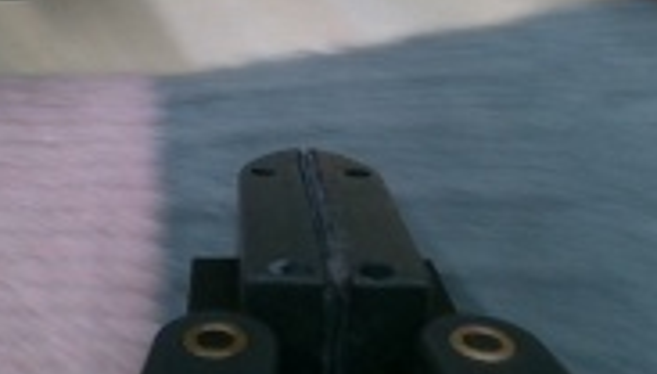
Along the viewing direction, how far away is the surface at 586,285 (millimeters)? 136mm.
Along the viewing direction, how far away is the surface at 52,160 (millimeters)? 144mm.
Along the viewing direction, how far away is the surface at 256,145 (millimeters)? 145mm.
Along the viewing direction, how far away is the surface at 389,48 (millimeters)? 156mm.
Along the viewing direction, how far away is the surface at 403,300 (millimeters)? 78mm.
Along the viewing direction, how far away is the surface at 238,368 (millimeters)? 67mm.
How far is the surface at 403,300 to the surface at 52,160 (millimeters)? 91mm.
